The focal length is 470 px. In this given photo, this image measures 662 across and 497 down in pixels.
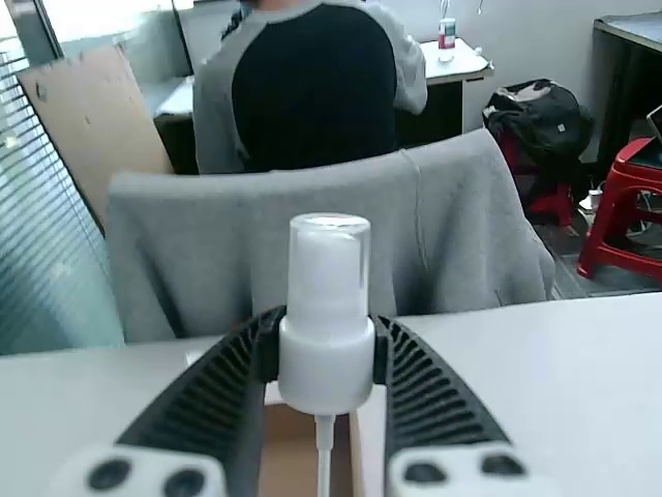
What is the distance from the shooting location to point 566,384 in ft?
1.544

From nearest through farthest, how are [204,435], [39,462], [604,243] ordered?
1. [204,435]
2. [39,462]
3. [604,243]

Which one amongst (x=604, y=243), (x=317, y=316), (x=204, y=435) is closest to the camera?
(x=204, y=435)

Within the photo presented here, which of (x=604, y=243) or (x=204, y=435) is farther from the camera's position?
(x=604, y=243)

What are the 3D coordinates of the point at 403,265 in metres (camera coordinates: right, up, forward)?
(0.083, -0.022, 0.602)

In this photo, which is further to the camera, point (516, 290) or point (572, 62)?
point (572, 62)

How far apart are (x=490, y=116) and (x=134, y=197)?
1857mm

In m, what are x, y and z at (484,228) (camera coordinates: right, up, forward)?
(0.176, 0.025, 0.569)

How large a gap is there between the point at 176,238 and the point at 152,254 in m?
0.044

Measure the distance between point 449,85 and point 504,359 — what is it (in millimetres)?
1461

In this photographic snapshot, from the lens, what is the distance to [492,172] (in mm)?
542

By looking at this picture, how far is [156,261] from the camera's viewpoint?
0.588m

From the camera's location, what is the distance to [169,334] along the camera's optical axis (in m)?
0.621

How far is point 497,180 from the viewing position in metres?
0.549

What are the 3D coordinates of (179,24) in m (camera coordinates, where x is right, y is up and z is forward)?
(-0.693, 0.970, 2.026)

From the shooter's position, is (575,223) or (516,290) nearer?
(516,290)

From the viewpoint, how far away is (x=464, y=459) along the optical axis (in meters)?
0.075

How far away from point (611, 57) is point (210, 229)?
2339 millimetres

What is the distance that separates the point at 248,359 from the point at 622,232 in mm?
1941

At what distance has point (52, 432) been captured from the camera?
489 mm

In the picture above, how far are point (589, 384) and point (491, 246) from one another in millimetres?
190

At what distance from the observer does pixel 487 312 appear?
568mm

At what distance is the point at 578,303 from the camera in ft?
1.856
